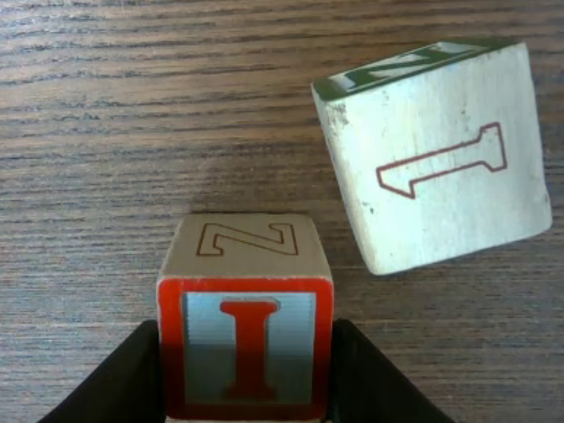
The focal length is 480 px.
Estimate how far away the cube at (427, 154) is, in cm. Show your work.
Actual span ~ 3.0 cm
Edge pixels: (338, 178), (538, 125)
Span in the image = sqrt((538 - 338)**2 + (178 - 125)**2) = 207 px
Depth = focal length * actual span / span in the image = 480 * 3.0 / 207 = 7.0 cm
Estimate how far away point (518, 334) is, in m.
0.112
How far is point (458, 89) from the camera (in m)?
0.067
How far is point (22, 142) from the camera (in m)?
0.106
